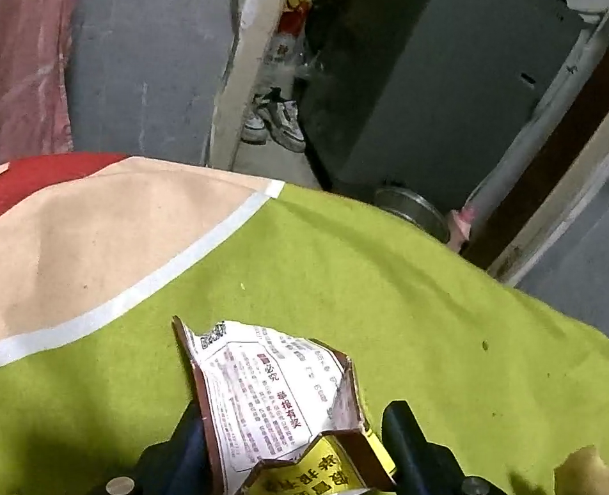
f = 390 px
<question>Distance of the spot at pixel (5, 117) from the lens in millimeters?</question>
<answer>about 234 mm</answer>
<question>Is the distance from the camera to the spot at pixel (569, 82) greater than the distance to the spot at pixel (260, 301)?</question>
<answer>yes</answer>
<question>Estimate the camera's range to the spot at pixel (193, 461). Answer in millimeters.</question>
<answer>about 82 mm</answer>
